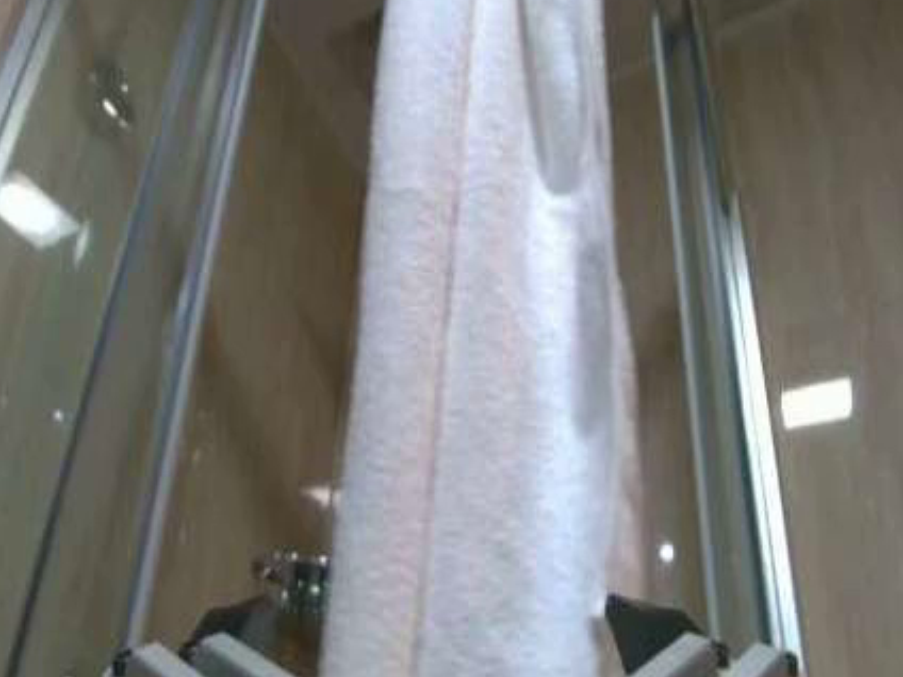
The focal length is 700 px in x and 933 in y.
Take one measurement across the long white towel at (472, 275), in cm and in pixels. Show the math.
Real size ≈ 16.3 cm
Opposite edges: (364, 265), (620, 289)
Size in the image = √((620 − 364)² + (289 − 265)²) = 257 px
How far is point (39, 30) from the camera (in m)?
0.987
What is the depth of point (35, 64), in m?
0.970
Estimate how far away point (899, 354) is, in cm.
109.5
